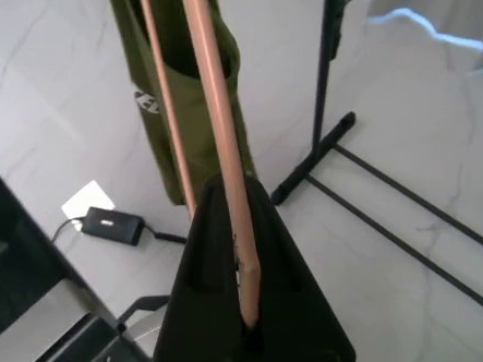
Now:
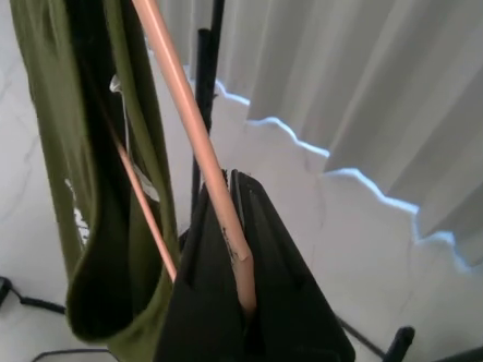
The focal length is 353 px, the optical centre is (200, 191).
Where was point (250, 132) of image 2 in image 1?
[372, 32]
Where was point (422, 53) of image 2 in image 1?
out of view
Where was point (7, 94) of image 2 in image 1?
[105, 34]
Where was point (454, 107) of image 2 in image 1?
out of view
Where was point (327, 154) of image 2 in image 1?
[481, 46]
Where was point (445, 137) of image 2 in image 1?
out of view
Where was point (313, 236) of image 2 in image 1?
[459, 151]
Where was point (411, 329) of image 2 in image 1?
out of view
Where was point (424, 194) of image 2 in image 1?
out of view
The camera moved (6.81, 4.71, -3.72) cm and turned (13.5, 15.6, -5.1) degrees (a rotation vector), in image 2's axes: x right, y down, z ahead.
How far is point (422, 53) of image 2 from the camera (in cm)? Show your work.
In image 1: out of view, so can't triangulate
Estimated depth ≈ 99.6 cm
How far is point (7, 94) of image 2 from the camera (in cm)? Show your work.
In image 1: (105, 34)
Lens distortion: small
Corrected for the turn = (105, 34) rotated by (-13.5, -15.6, 5.1) degrees = (15, 102)
Shift in x = 15 - 7 = 8 px, too small to triangulate
Estimated depth ≈ 159.8 cm
